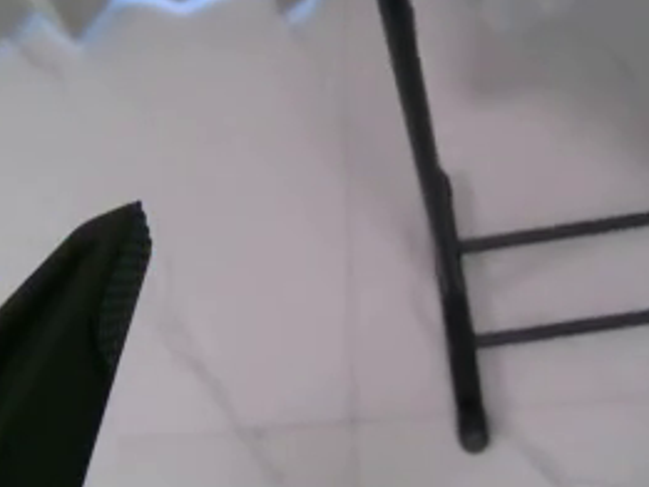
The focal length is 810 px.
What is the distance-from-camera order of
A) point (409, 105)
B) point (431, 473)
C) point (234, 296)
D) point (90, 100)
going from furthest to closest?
1. point (90, 100)
2. point (234, 296)
3. point (431, 473)
4. point (409, 105)

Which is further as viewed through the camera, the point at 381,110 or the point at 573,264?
the point at 381,110

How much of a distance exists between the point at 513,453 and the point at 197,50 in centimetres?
86.5

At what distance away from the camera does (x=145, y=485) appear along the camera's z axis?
104.7 centimetres

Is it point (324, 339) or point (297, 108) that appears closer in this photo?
point (324, 339)

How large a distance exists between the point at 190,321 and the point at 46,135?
0.459m

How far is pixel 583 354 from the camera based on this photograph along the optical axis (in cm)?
100.8

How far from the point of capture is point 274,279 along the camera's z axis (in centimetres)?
115.6

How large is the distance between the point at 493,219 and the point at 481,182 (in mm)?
67

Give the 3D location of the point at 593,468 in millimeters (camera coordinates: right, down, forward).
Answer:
(320, 268, 938)

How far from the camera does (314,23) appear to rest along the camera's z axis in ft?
4.591

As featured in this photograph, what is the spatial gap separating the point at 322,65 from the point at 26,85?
526mm

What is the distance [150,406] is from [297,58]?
24.35 inches

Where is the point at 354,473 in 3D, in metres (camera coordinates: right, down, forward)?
(0.039, 0.283, 0.996)

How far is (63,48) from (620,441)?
44.78 inches

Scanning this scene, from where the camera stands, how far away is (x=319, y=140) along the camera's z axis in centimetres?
126.5

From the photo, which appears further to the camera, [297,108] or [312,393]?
[297,108]

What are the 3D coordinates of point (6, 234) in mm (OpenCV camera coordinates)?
(-488, -13, 1294)

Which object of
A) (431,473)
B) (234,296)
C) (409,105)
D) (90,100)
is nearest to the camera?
(409,105)

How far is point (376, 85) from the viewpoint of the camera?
4.246 ft

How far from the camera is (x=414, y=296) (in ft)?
3.601

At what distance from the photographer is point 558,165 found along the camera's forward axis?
1.155m

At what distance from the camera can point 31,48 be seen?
4.904ft
